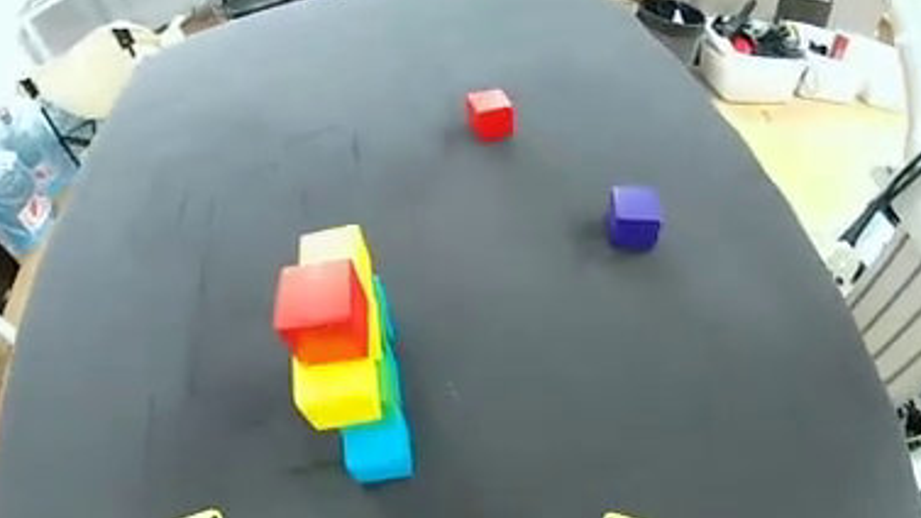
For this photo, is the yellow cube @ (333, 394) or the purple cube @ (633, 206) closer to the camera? The yellow cube.
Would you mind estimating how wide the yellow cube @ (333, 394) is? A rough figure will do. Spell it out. Three centimetres.
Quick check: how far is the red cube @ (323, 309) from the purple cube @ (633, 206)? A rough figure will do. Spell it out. Twenty-two centimetres.
